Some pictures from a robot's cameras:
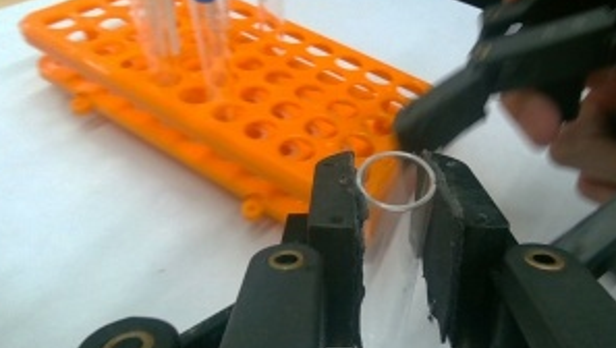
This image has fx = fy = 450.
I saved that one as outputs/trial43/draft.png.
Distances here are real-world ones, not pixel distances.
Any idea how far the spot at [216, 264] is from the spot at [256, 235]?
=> Approx. 27 mm
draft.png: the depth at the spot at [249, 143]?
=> Approx. 226 mm
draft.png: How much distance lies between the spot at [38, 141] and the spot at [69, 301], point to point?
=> Approx. 118 mm
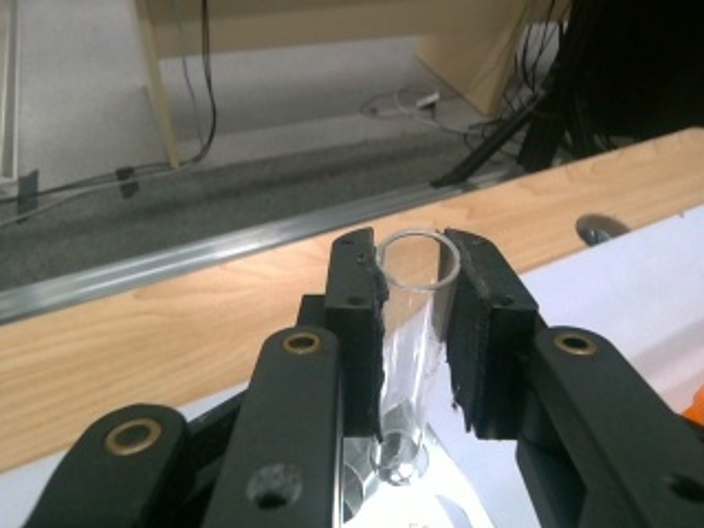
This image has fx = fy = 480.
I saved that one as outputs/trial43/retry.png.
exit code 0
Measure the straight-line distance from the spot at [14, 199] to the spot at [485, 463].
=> Approx. 1510 mm
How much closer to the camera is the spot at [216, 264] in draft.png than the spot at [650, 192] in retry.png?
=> 185 mm
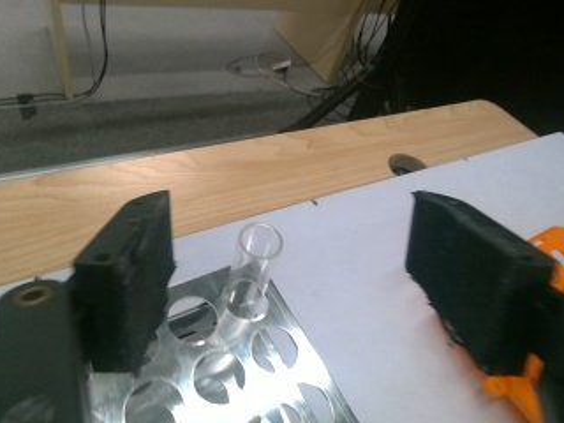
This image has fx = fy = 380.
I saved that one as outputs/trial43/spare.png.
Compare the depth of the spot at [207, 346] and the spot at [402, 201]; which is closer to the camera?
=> The spot at [207, 346]
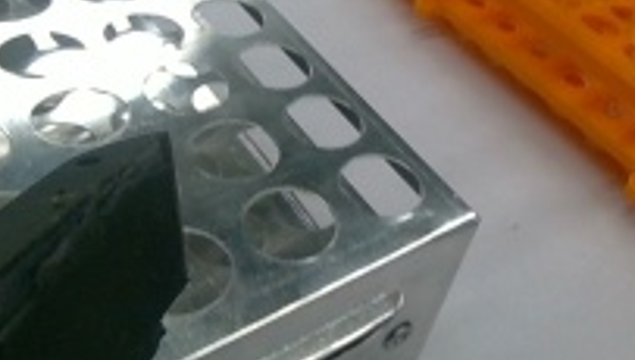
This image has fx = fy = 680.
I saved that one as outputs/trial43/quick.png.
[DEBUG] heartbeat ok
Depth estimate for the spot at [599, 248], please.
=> Approx. 245 mm
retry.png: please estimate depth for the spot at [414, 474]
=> Approx. 136 mm
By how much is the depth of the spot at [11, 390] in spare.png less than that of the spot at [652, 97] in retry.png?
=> 1144 mm
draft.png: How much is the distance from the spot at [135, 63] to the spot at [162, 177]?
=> Approx. 68 mm
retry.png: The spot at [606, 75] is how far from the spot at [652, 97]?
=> Approx. 142 mm
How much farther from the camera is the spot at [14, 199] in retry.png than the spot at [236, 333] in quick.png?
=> 1202 mm
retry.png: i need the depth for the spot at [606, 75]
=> Approx. 1274 mm
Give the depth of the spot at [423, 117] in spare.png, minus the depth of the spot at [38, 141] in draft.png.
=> 207 mm
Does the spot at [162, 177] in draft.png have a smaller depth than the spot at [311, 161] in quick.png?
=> No
